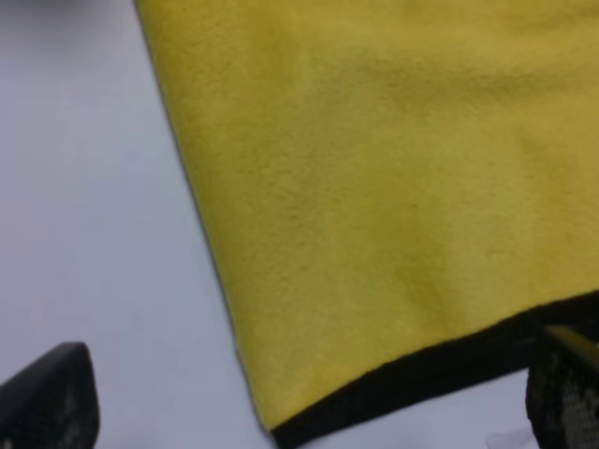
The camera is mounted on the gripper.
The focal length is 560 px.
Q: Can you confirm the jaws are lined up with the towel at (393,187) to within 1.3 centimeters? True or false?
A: False
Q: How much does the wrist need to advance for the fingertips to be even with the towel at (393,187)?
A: About 9.2 centimeters
